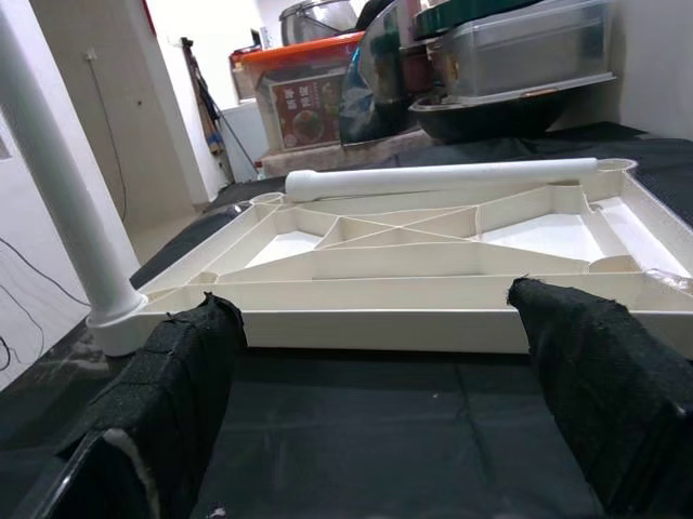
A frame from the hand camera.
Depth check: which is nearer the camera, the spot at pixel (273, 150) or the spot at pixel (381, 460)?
The spot at pixel (381, 460).
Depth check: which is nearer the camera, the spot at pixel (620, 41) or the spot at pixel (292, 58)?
The spot at pixel (620, 41).
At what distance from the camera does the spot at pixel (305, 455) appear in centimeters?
It's 25.7 cm away.
